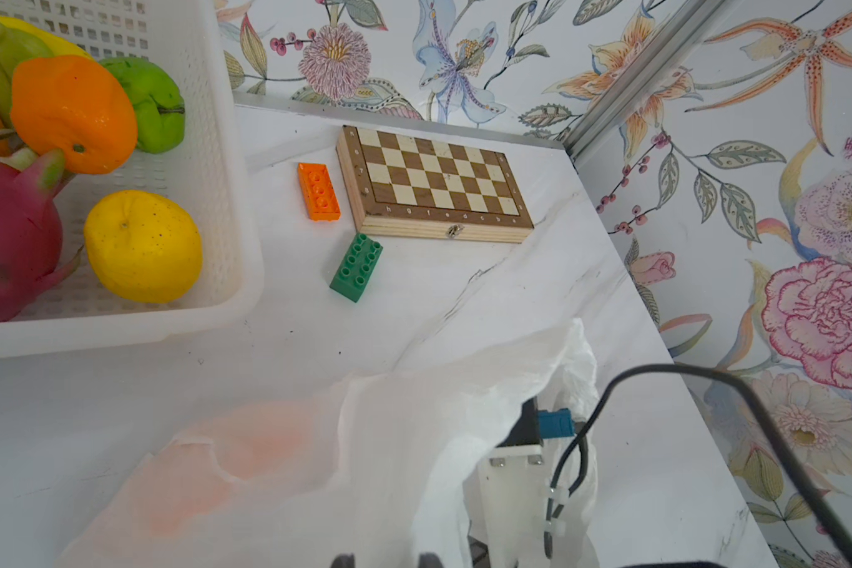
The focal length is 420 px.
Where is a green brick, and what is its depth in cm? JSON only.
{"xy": [357, 265], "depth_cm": 42.2}
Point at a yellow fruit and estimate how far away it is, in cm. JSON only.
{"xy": [140, 234], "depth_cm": 28.4}
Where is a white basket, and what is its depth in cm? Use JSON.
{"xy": [149, 18], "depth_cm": 39.1}
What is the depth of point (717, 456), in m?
0.554
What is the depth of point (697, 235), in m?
0.623
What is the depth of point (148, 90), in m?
0.337
